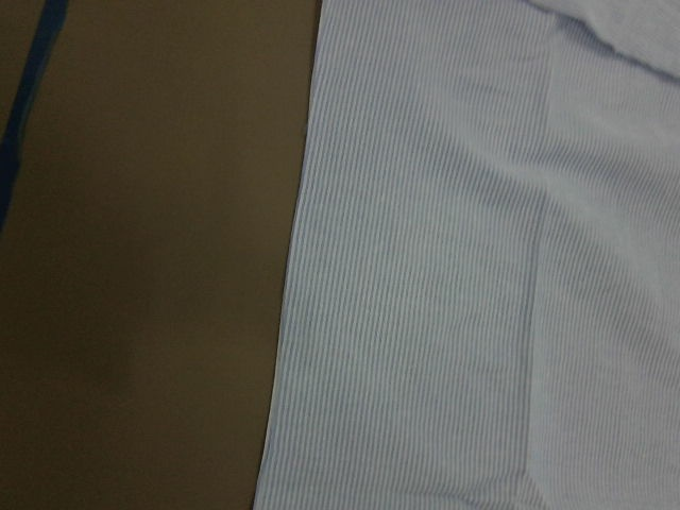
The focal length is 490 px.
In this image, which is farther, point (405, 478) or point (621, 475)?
point (621, 475)

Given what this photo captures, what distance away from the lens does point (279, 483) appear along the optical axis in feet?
0.754

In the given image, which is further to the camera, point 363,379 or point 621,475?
point 621,475

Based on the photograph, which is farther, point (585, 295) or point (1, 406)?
point (585, 295)

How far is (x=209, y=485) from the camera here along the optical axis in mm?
223

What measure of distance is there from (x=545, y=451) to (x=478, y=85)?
0.196m

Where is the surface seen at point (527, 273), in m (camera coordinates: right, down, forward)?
(0.098, 0.008, 0.259)

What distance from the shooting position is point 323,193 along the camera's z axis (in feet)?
0.793

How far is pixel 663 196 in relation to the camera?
284 mm

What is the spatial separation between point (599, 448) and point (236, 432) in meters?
0.190

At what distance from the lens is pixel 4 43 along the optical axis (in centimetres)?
21.6

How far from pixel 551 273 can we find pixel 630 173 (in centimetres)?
7.9

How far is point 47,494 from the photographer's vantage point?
8.18 inches

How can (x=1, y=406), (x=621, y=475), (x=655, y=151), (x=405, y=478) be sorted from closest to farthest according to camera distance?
(x=1, y=406)
(x=405, y=478)
(x=621, y=475)
(x=655, y=151)

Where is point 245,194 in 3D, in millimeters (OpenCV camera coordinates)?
(-45, -30, 236)

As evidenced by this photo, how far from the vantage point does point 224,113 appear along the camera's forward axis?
0.778 feet

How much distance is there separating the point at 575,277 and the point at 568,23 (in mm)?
146

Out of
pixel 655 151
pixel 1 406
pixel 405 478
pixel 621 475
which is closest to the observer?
pixel 1 406

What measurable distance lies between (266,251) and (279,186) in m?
0.032

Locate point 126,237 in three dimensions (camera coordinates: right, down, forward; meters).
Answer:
(-0.096, -0.009, 0.222)

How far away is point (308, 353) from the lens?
23.6cm

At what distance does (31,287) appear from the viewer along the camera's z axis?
212mm

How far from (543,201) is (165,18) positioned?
0.689 feet
